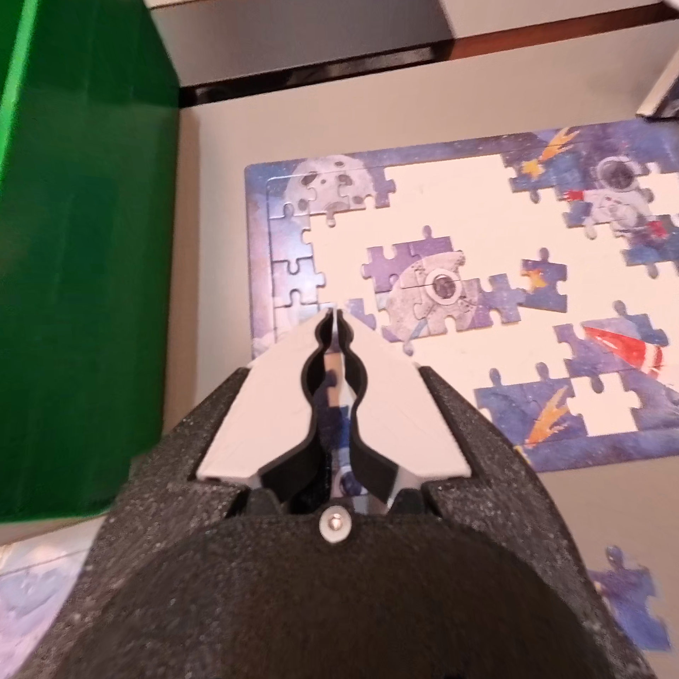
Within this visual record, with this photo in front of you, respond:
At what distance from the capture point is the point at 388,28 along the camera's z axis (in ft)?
0.75

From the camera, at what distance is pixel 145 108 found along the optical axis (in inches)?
6.49

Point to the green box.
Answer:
(84, 238)

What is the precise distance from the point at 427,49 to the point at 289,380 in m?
0.29

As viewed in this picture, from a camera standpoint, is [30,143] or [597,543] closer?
[30,143]

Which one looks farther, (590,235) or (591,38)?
(591,38)

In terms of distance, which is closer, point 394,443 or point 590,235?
point 394,443

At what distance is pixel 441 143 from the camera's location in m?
0.20

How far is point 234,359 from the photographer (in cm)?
16.9

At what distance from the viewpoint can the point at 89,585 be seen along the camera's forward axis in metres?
0.05

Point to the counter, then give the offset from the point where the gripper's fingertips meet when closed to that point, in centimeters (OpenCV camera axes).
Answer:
(220, 184), offset (-8.3, -9.4, 4.6)

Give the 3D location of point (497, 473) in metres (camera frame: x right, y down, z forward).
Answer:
(0.036, 0.030, 0.064)

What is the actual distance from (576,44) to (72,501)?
0.41m

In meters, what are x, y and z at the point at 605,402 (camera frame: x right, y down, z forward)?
(0.147, 0.035, 0.157)

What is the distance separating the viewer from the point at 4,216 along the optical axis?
0.265ft

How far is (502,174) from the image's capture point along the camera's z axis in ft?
0.63

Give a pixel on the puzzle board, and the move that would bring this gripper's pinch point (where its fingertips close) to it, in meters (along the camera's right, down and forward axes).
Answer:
(433, 235), offset (0.061, -0.053, 0.033)

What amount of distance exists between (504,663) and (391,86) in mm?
292

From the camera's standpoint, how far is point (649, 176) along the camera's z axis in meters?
0.19

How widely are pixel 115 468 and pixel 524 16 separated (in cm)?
40.8
